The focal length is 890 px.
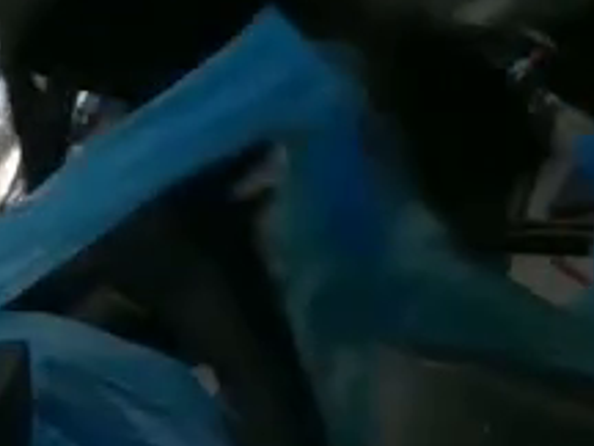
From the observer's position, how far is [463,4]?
0.656 ft

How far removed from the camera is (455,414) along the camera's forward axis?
0.088 m

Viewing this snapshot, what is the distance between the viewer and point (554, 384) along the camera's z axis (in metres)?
0.083

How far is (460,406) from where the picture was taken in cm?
8.7

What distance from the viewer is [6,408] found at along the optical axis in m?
0.087
